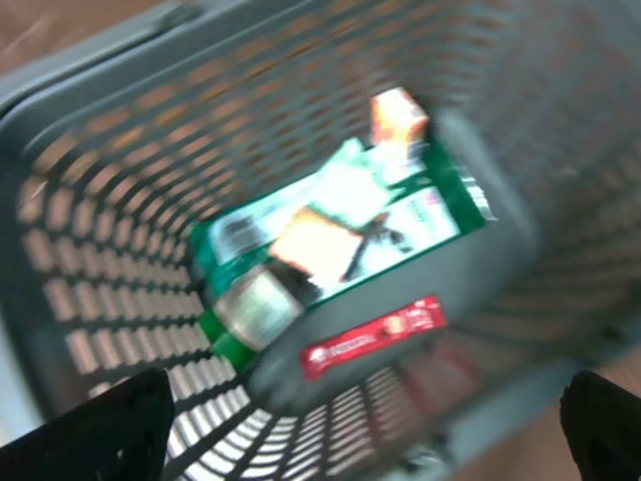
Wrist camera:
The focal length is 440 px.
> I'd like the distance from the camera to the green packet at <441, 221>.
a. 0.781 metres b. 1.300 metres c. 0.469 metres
c. 0.469 metres
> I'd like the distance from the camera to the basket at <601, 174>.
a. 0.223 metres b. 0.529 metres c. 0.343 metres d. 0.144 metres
c. 0.343 metres
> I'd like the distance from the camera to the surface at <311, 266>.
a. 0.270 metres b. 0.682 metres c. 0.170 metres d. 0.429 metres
d. 0.429 metres
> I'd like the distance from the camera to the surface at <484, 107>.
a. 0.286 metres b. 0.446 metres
b. 0.446 metres
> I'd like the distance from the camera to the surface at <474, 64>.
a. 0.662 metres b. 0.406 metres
b. 0.406 metres
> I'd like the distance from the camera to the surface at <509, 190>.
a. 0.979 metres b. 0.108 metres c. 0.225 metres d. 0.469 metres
d. 0.469 metres
